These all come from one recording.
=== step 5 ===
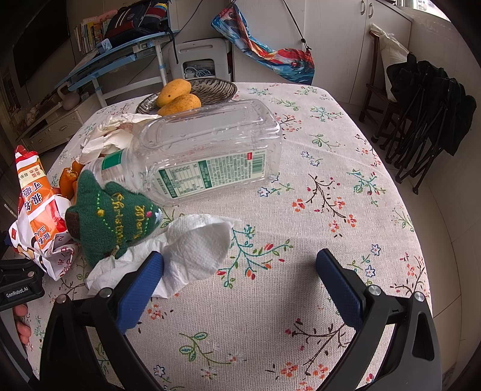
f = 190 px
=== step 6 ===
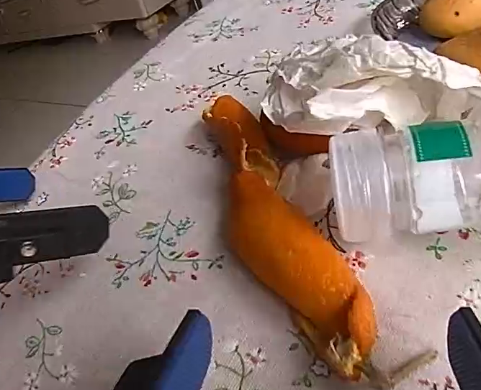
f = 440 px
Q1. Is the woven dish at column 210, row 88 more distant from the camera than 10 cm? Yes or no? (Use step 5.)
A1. Yes.

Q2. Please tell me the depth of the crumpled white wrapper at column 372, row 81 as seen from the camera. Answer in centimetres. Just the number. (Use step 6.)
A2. 14.8

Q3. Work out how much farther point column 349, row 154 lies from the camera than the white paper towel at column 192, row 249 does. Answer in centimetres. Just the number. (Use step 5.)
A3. 7.1

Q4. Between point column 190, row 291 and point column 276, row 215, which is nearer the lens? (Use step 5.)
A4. point column 190, row 291

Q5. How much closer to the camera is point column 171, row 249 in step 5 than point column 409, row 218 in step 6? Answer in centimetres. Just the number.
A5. 3.5

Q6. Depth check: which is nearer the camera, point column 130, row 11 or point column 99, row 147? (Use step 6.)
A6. point column 99, row 147

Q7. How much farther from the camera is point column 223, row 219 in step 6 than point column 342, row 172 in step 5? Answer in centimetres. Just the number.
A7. 3.8

